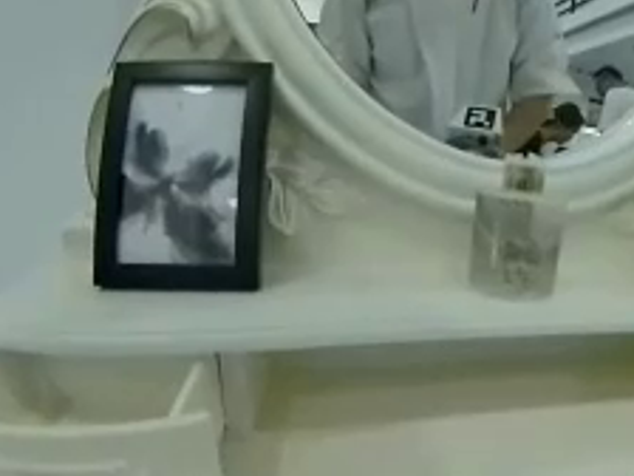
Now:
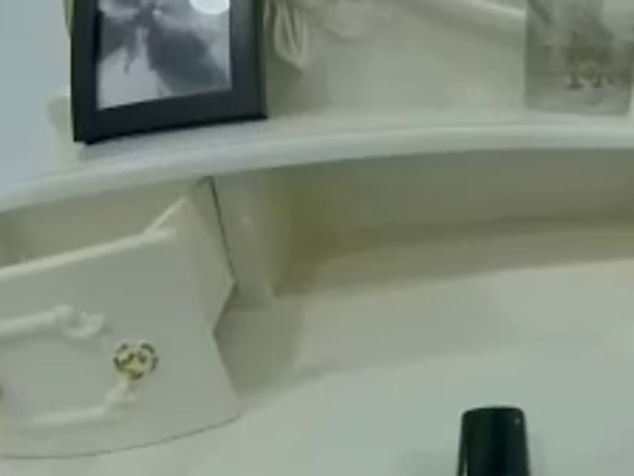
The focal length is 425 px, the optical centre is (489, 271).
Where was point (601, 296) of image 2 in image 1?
[523, 444]
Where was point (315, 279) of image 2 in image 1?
[290, 418]
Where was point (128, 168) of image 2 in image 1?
[150, 339]
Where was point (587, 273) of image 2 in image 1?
[514, 421]
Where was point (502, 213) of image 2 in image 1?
[448, 360]
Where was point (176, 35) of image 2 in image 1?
[190, 211]
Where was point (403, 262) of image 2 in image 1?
[363, 406]
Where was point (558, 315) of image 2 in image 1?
[486, 462]
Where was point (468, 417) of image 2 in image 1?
out of view
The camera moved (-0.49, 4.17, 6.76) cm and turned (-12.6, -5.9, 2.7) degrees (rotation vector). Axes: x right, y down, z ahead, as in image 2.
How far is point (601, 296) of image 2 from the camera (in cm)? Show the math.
Match in image 1: (523, 444)
Lens distortion: too large to triangulate
Depth ≈ 24.5 cm
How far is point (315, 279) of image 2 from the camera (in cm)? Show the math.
Match in image 1: (290, 418)
Lens distortion: too large to triangulate
Depth ≈ 24.5 cm
